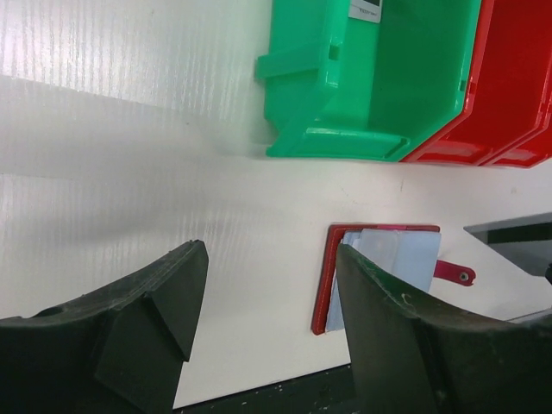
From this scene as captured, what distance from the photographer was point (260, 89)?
9.10 inches

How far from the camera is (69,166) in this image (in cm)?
18.7

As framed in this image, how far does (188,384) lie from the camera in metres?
0.259

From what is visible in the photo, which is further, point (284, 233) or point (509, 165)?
point (509, 165)

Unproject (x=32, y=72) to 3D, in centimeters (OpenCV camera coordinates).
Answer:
(-12.7, -7.3, 16.8)

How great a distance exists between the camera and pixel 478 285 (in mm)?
460

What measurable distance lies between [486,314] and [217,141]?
0.495 m

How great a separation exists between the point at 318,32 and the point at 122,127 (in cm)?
12.5

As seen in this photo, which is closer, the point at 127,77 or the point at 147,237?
the point at 127,77

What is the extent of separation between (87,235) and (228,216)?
92 mm

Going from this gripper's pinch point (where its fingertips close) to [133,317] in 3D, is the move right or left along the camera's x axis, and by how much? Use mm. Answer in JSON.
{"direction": "left", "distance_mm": 29}

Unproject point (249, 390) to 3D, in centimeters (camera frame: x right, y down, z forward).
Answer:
(-2.4, 15.7, 29.1)

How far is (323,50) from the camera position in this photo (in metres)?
0.166

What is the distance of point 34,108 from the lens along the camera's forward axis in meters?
0.173

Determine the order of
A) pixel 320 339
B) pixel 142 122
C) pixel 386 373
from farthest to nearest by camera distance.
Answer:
pixel 320 339 > pixel 142 122 > pixel 386 373

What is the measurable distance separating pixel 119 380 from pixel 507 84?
0.367m

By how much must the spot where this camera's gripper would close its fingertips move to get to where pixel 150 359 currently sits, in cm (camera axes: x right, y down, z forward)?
(-2.9, 2.2, -6.3)

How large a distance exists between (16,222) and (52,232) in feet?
0.059

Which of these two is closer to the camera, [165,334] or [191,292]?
[165,334]

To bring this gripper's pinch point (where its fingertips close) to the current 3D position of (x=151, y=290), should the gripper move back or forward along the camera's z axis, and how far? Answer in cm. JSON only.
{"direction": "back", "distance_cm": 6.2}

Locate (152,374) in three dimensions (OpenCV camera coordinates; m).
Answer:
(-0.033, 0.043, 0.088)

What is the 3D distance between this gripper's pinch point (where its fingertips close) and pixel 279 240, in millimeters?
121

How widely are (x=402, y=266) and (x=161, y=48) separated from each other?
0.295 m

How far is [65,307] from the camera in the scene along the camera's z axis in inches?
2.88

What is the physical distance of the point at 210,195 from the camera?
233 millimetres

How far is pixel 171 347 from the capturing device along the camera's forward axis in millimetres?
103

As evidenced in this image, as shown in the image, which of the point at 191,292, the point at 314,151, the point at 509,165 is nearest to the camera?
the point at 191,292
